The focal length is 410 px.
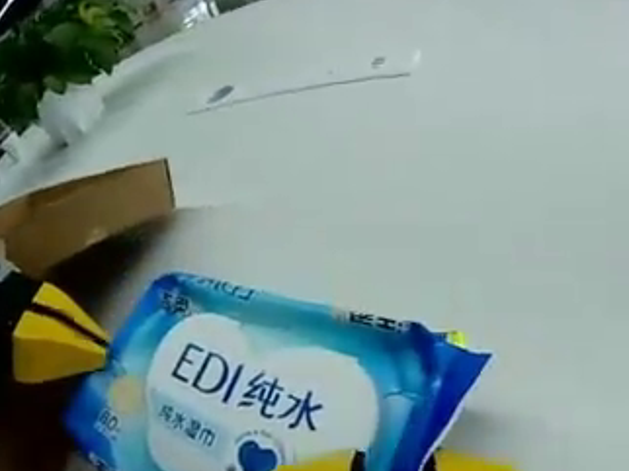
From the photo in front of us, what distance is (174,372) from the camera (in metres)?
0.17

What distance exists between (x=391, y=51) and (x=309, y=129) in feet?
0.49

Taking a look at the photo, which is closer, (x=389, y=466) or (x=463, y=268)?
(x=389, y=466)

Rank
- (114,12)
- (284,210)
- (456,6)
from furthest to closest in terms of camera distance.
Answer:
(114,12) > (456,6) > (284,210)

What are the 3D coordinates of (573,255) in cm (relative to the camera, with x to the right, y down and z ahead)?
(12.3, 0.8, 17.0)

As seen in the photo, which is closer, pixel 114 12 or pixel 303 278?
pixel 303 278

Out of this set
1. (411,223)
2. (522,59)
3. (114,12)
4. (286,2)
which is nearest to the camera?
(411,223)

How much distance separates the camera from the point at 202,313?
7.42 inches

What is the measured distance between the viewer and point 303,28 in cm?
59.6

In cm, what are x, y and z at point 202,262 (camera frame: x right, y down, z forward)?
(-7.7, 1.7, 27.5)

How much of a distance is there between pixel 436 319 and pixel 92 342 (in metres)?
0.16

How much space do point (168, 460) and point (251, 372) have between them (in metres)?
0.05

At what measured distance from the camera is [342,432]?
12.7 centimetres

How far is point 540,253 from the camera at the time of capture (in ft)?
0.59

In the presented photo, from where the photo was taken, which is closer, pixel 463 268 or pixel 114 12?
pixel 463 268

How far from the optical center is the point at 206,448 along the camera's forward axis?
140 mm

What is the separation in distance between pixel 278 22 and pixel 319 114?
0.45 metres

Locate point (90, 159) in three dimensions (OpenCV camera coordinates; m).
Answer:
(-0.364, -0.126, 0.587)

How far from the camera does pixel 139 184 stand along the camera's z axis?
0.28m

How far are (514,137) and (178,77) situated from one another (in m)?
0.63

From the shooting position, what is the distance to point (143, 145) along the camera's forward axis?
498 millimetres

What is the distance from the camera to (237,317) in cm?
17.8

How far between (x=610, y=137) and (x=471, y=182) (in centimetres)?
10.4
